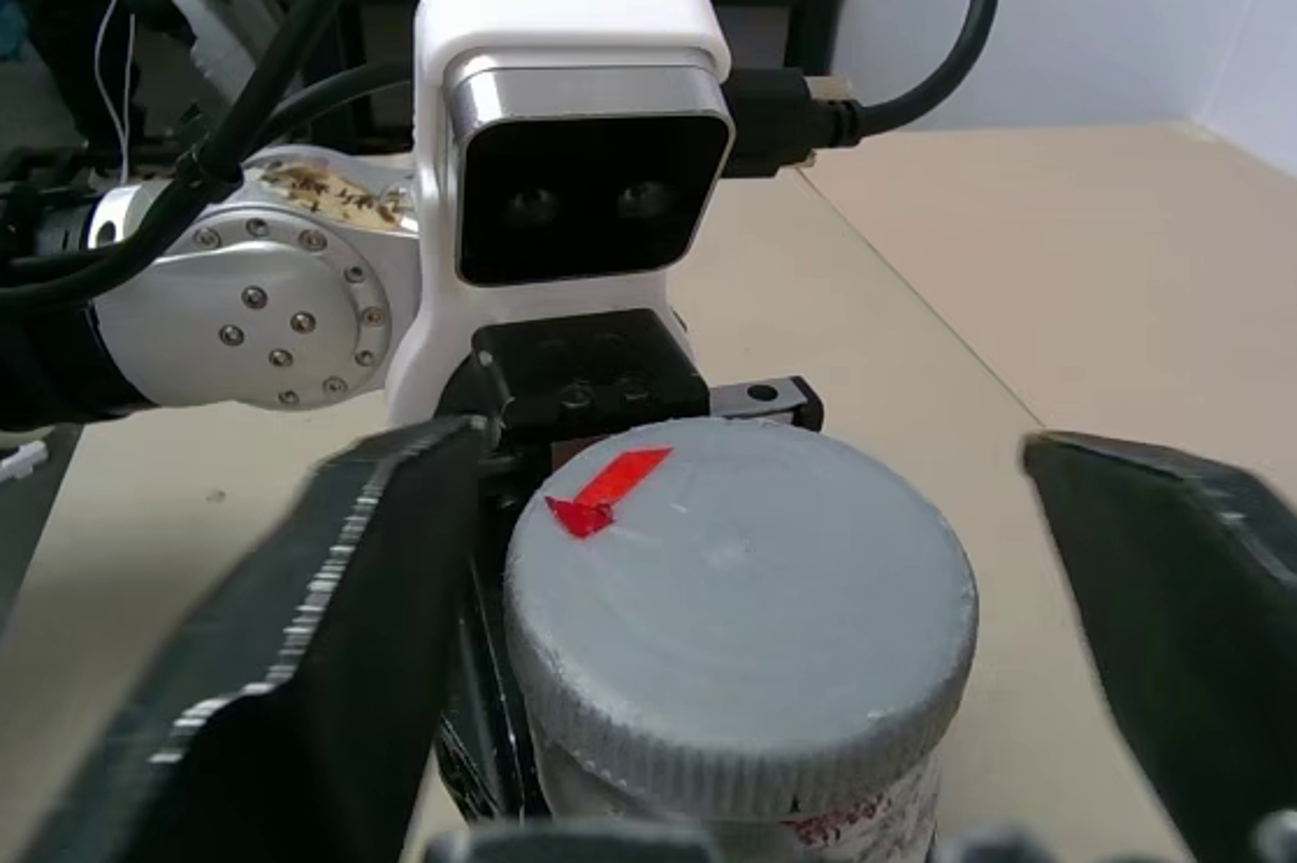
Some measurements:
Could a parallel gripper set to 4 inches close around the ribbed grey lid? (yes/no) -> yes
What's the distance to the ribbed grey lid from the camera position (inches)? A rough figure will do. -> 3
